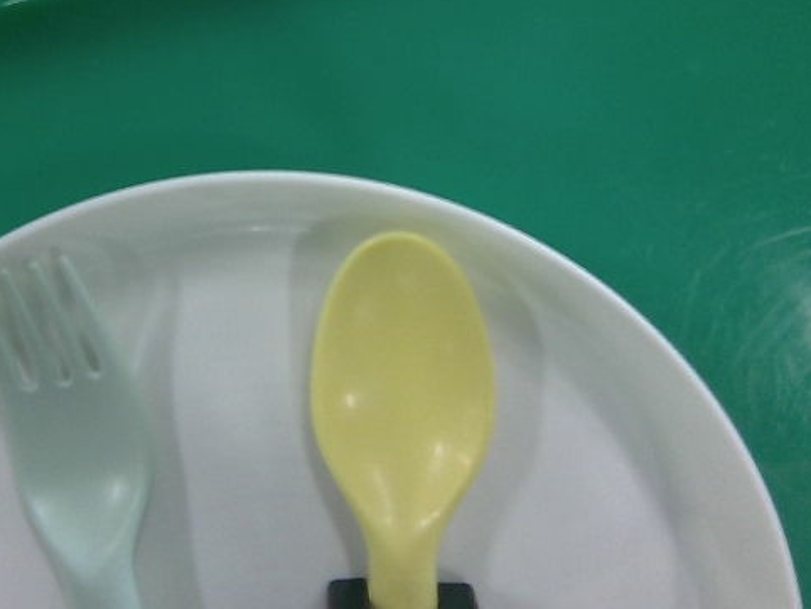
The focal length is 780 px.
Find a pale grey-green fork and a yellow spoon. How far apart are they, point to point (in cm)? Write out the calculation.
Pale grey-green fork: at (59, 441), depth ~ 14.7 cm
Yellow spoon: at (405, 388), depth ~ 14.0 cm
Gap in the image plane ~ 6.5 cm
Depth gap = 14.7 - 14.0 = 0.7 cm
Total distance = sqrt(gap in the image plane**2 + depth gap**2) = sqrt(6.5**2 + 0.7**2) = 6.5 cm
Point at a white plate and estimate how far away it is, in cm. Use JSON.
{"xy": [633, 476], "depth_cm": 14.5}
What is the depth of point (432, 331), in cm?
14.1
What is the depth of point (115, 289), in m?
0.15
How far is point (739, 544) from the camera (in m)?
0.14
